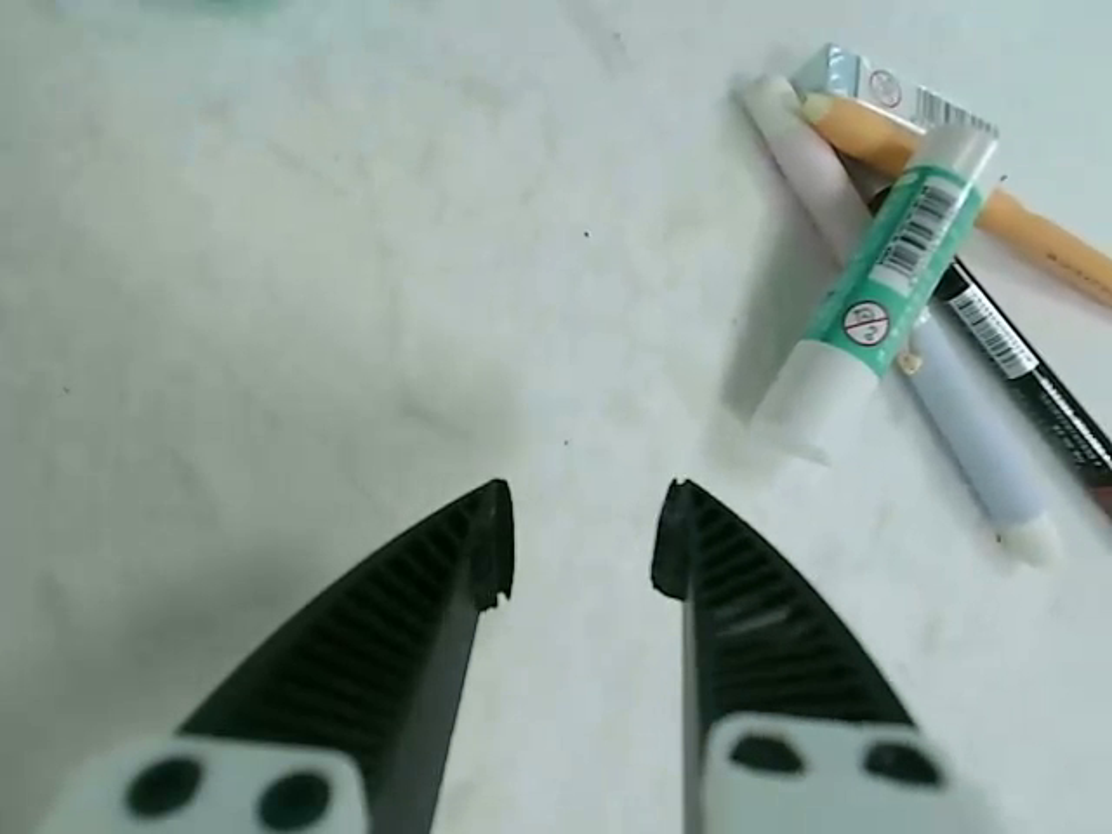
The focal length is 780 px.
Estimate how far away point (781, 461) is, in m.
0.185
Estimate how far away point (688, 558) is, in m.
0.115
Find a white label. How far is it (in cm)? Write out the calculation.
Location: (970, 304)
Edge pixels: (962, 294), (1026, 372)
Size in pixels = √((1026 - 962)² + (372 - 294)²) = 101 px
Real size ≈ 2.8 cm
Distance from the camera = focal length × real size / size in pixels = 780 × 2.8 / 101 = 21.6 cm
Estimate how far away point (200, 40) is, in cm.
15.6
